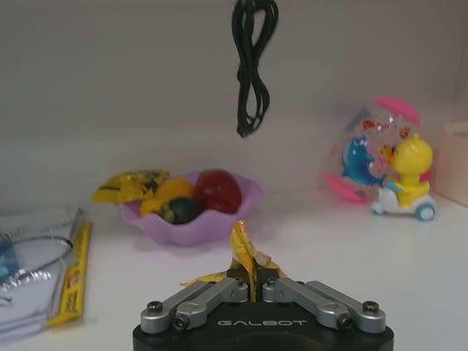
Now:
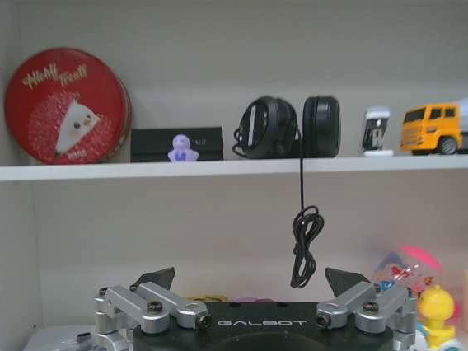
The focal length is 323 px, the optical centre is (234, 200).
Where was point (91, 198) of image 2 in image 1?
out of view
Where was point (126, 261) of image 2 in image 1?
[32, 135]
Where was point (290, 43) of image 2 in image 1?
out of view
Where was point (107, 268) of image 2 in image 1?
[8, 145]
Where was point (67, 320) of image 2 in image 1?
out of view
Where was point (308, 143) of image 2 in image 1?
out of view
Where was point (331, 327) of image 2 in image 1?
on the gripper
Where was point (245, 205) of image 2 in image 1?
[181, 52]
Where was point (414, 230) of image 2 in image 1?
[390, 83]
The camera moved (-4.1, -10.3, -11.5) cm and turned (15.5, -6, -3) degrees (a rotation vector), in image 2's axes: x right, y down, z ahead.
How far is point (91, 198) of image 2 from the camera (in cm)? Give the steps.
In image 1: out of view, so can't triangulate
Depth ≈ 65.7 cm
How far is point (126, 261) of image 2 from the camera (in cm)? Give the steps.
In image 1: (32, 135)
Lens distortion: small
Corrected for the turn = (32, 135) rotated by (-15.5, 6, 3) degrees = (81, 216)
Parallax in x = 81 - 126 = -45 px
Pixels from centre = 81 - 234 = -153 px
Depth = (focal length · move right - pixels from centre · move ahead) / parallax = (323 · (-4.1) - (-153) · (-11.5)) / (-45) = (-1324.3 - 1759.5) / (-45) = -3083.8 / (-45) = 68.5 cm
